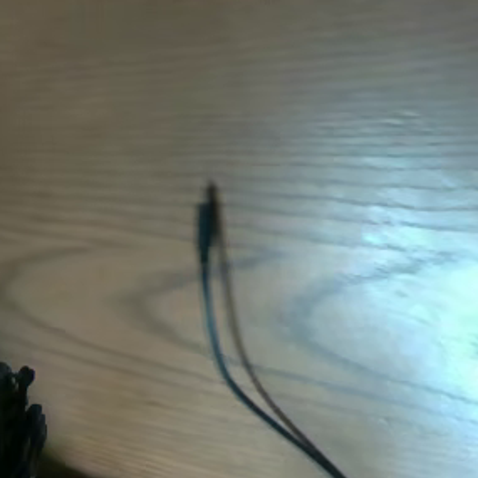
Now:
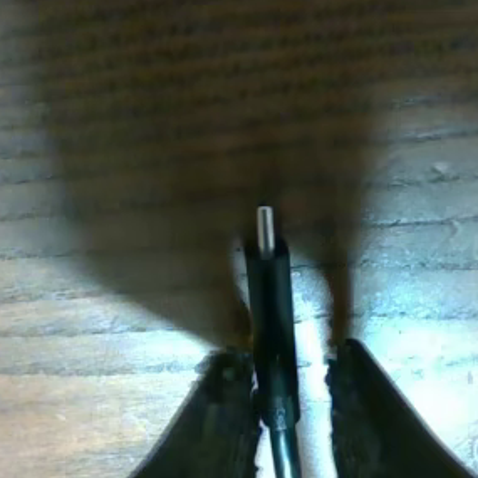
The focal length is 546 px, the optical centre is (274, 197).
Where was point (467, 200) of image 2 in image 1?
[269, 189]
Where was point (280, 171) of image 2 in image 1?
[213, 170]
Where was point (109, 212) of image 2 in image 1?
[165, 176]
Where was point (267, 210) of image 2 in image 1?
[209, 182]
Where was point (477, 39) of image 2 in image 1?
[265, 136]
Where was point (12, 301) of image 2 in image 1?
[135, 203]
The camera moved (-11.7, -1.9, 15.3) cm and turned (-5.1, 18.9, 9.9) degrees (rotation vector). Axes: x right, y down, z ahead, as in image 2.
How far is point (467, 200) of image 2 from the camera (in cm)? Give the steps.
In image 1: (269, 189)
Lens distortion: small
Corrected for the turn = (269, 189) rotated by (5.1, -18.9, -9.9) degrees = (76, 155)
Disparity in x = 76 - 467 = -391 px
Pixels from centre = 76 - 274 = -198 px
Depth = (focal length × move right - pixels from centre × move ahead) / disparity = (546 × (-11.7) - (-198) × 15.3) / (-391) = (-6388.2 - (-3029.4)) / (-391) = -3358.8 / (-391) = 8.6 cm
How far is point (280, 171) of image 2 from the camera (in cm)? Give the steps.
In image 1: (213, 170)
Lens distortion: small
Corrected for the turn = (213, 170) rotated by (5.1, -18.9, -9.9) degrees = (7, 144)
Disparity in x = 7 - 280 = -273 px
Pixels from centre = 7 - 274 = -267 px
Depth = (focal length × move right - pixels from centre × move ahead) / disparity = (546 × (-11.7) - (-267) × 15.3) / (-273) = (-6388.2 - (-4085.1)) / (-273) = -2303.1 / (-273) = 8.4 cm
